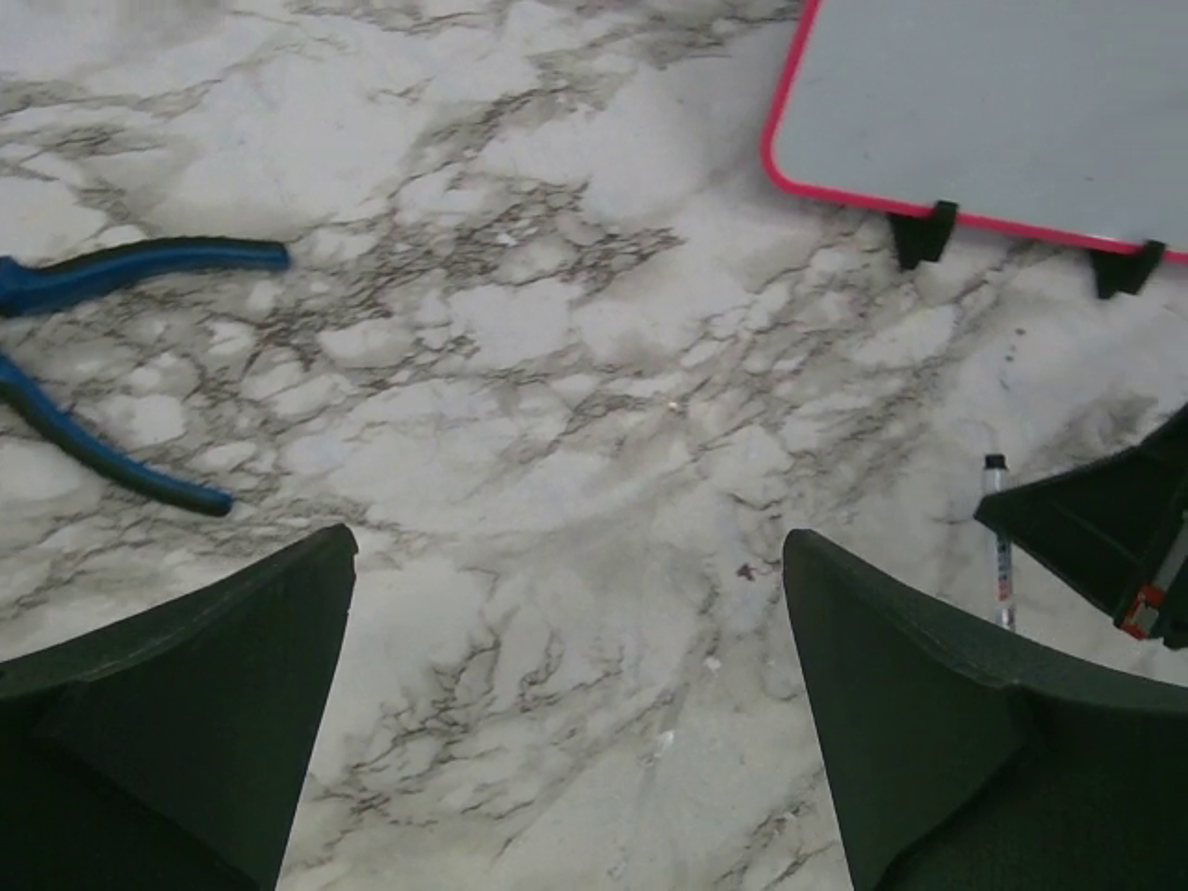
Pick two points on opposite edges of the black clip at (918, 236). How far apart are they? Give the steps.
True span ≈ 3.1 cm
Edge pixels: (895, 243), (953, 228)
Apparent span = sqrt((953 - 895)^2 + (243 - 228)^2) = 60 px
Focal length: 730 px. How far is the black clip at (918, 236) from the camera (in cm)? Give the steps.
Distance = focal length * true span / apparent span = 730 * 3.1 / 60 = 37.7 cm
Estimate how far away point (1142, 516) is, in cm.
25.6
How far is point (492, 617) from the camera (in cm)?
31.5
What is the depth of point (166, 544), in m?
0.289
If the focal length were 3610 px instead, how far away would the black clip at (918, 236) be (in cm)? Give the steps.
Distance = focal length * true span / apparent span = 3610 * 3.1 / 60 = 186.5 cm
